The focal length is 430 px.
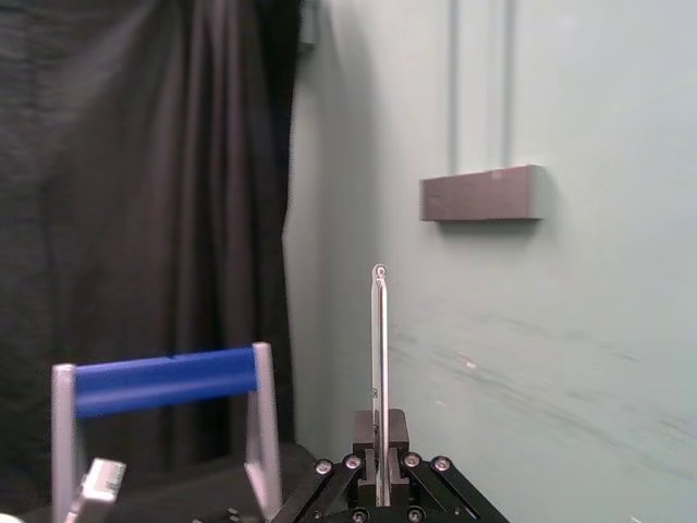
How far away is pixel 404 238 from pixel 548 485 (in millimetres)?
572

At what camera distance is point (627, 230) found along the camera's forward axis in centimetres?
59.5

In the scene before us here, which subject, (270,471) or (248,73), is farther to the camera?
(248,73)

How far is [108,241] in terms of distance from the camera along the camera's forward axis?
120.2cm

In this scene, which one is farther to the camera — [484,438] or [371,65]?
[371,65]

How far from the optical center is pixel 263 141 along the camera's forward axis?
1033 millimetres

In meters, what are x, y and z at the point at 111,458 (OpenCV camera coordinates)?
(-0.684, 0.538, 1.205)

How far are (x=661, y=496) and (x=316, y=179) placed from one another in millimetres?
1135

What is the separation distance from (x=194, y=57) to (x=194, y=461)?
3.531 ft

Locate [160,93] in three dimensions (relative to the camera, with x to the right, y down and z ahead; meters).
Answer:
(-0.533, -0.487, 1.181)

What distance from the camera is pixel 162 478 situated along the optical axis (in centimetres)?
79.5

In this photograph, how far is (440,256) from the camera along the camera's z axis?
91.7cm

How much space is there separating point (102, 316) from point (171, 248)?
0.947 feet

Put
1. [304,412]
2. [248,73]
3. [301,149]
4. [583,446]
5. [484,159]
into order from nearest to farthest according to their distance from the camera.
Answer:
[583,446]
[484,159]
[248,73]
[301,149]
[304,412]

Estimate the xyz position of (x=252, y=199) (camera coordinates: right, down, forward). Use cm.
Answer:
(-24.0, -16.4, 102.3)

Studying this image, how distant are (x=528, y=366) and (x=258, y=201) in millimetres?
691

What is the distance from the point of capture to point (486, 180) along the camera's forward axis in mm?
753

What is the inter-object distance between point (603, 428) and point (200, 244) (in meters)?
0.978

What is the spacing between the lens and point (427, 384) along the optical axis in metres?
0.981

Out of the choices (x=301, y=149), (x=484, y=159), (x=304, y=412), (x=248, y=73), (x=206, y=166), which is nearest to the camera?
(x=484, y=159)

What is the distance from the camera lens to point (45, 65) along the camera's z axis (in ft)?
3.733

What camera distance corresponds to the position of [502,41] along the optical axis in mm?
752

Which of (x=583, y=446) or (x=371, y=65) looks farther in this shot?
(x=371, y=65)
